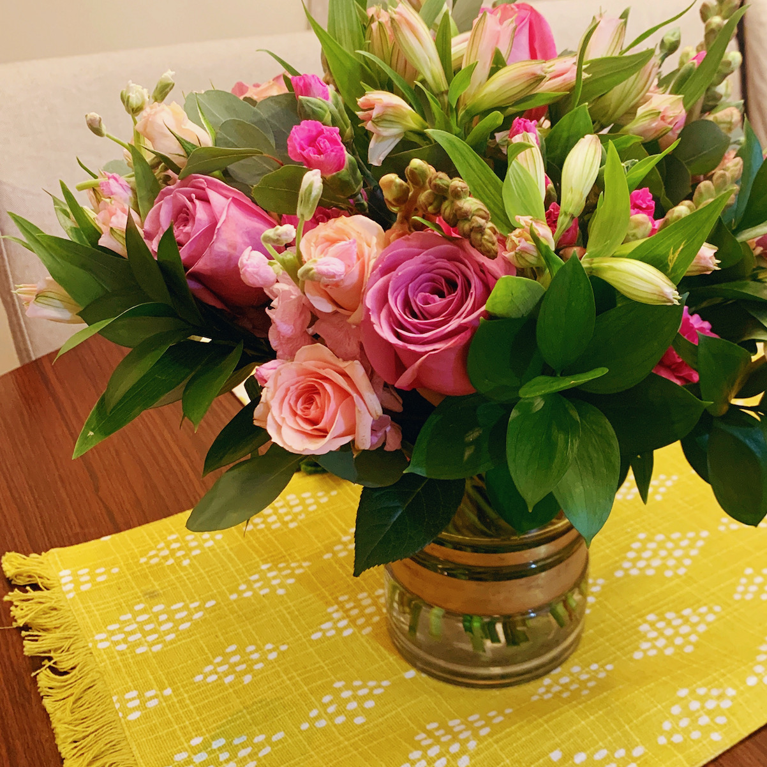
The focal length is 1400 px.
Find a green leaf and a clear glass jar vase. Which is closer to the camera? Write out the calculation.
Green leaf: pixel (589, 473), depth ≈ 67.2 cm
Clear glass jar vase: pixel (490, 596), depth ≈ 81.3 cm
Depths: 67.2 < 81.3
Closer to the camera: green leaf
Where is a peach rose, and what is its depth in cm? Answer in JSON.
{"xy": [319, 403], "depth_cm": 65.8}
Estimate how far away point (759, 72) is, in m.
2.165
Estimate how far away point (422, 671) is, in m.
0.868
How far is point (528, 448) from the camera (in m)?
0.661
